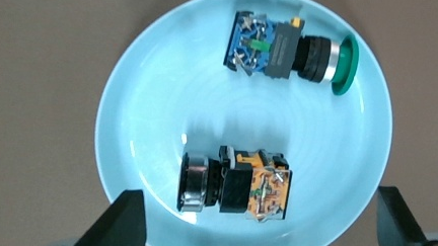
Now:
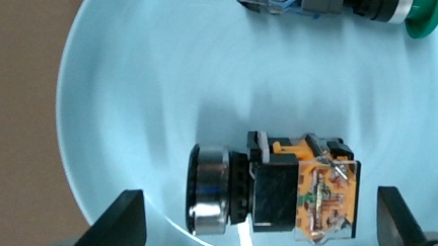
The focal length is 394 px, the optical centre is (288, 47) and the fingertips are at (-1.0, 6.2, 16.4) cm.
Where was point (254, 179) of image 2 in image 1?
[224, 178]
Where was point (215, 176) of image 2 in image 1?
[199, 175]
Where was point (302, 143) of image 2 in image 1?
[256, 155]
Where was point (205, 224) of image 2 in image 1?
[189, 205]
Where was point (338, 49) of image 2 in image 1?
[285, 95]
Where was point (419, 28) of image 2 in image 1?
[339, 88]
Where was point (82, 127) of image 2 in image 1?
[109, 135]
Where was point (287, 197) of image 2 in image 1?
[243, 191]
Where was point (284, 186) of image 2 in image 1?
[242, 184]
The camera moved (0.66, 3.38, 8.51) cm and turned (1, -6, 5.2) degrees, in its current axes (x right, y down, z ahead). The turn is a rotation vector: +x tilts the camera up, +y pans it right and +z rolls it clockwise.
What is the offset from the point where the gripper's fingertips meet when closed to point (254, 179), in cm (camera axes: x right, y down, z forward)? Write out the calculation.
Match in image 1: (224, 178)
Lens distortion: small
Corrected for the turn = (224, 178) rotated by (-1, 6, -5.2) degrees = (278, 188)
Shift in x = 278 - 254 = 24 px
Pixels from centre = 278 - 288 = -10 px
Depth = (focal length · move right - pixels from centre · move ahead) / shift = (394 · 0.66 - (-10) · 8.51) / 24 = (260.04 - (-85.1)) / 24 = 345.14 / 24 = 14.4 cm
Right of the camera = (x - centre x) · depth / focal length = (254 - 288) · 14.4 / 394 = -1.2 cm
Down from the camera = (y - centre y) · depth / focal length = (179 - 47) · 14.4 / 394 = 4.8 cm
Offset = (right, down, depth) - fingertips = (-1.2, 4.8, 14.4) - (-1.0, 6.2, 16.4) = (-0.2, -1.4, -2.0) cm
Would the fingertips close on that exact spot? maybe
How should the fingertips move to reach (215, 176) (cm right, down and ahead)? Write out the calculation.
Match in image 1: (199, 175)
Lens distortion: small
Corrected for the turn = (199, 175) rotated by (-1, 6, -5.2) degrees = (253, 186)
Shift in x = 253 - 215 = 38 px
Pixels from centre = 253 - 288 = -35 px
Depth = (focal length · move right - pixels from centre · move ahead) / shift = (394 · 0.66 - (-35) · 8.51) / 38 = (260.04 - (-297.85)) / 38 = 557.89 / 38 = 14.7 cm
Right of the camera = (x - centre x) · depth / focal length = (215 - 288) · 14.7 / 394 = -2.7 cm
Down from the camera = (y - centre y) · depth / focal length = (176 - 47) · 14.7 / 394 = 4.8 cm
Offset = (right, down, depth) - fingertips = (-2.7, 4.8, 14.7) - (-1.0, 6.2, 16.4) = (-1.7, -1.4, -1.7) cm
Would the fingertips close on that exact spot? maybe
